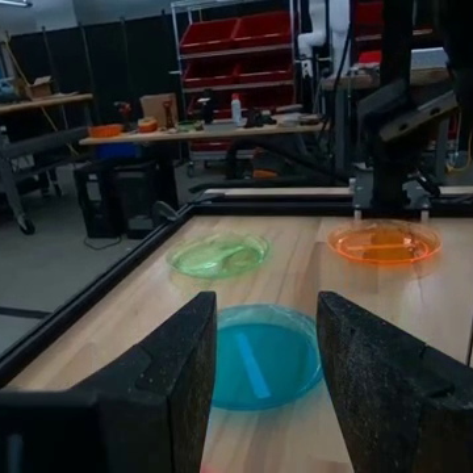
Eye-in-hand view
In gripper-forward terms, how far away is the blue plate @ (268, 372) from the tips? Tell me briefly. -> Along the tool axis, the blue plate @ (268, 372) sits beyond the tool tip by 230 millimetres.
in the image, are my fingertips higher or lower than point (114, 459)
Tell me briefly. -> The fingertips are higher in the image.
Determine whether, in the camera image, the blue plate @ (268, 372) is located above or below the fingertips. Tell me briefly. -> The blue plate @ (268, 372) appears below the fingertips in the camera image.
